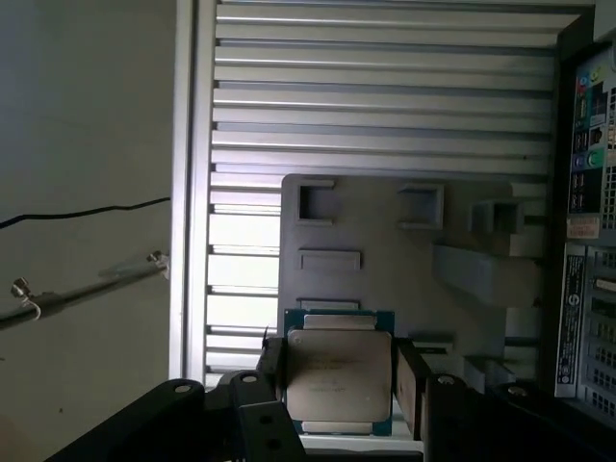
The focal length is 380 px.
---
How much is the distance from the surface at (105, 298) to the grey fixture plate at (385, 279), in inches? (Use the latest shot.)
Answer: 45.1
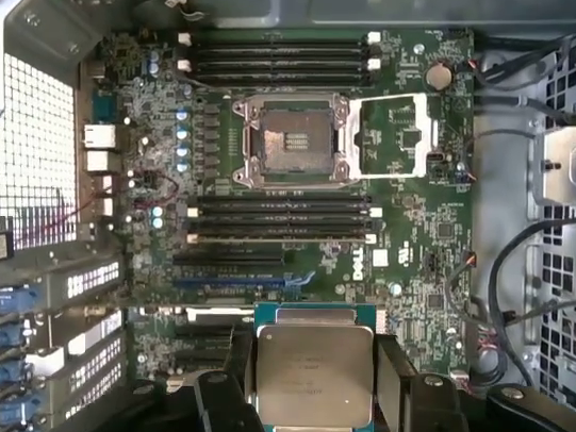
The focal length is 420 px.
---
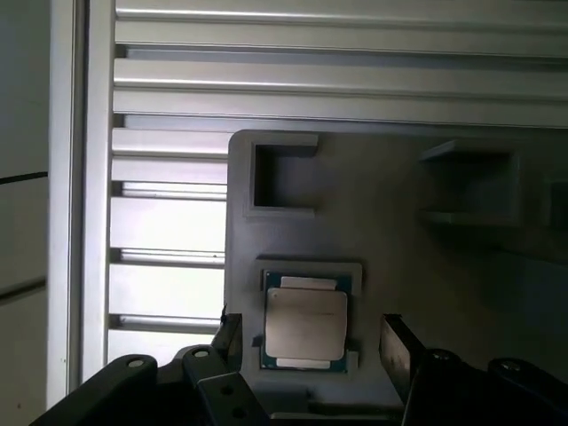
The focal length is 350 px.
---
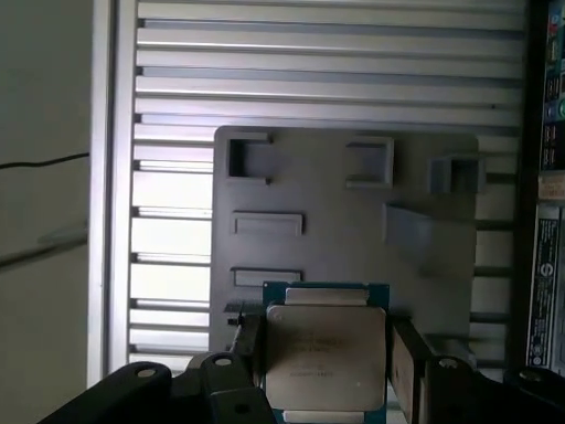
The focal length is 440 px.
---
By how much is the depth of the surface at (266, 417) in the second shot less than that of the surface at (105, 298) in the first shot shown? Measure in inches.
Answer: 42.2
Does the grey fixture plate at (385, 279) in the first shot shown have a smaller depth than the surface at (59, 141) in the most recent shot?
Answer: Yes
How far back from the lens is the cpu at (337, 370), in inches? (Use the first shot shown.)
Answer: 6.1
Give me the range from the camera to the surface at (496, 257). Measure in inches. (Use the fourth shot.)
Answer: 14.3
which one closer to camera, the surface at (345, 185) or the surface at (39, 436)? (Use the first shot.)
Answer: surface at (345, 185)
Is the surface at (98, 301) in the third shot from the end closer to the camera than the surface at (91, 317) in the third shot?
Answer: No
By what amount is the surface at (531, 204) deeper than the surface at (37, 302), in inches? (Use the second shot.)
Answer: 5.0
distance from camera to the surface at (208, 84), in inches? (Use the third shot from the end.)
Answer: 13.4
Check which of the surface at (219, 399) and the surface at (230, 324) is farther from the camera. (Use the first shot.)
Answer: surface at (230, 324)
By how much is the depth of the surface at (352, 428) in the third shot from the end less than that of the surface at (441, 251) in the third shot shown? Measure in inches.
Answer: 1.6
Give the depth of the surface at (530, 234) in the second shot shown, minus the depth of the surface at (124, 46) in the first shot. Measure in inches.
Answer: -33.5
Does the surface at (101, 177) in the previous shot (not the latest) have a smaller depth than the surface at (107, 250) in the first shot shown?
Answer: Yes
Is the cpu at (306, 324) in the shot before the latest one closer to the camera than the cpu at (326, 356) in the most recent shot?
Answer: No
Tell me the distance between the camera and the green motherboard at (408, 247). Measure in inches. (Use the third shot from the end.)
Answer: 13.7
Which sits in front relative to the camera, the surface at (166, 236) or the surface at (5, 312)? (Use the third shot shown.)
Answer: surface at (166, 236)
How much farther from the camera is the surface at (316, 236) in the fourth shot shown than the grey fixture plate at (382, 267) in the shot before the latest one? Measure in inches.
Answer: 6.5
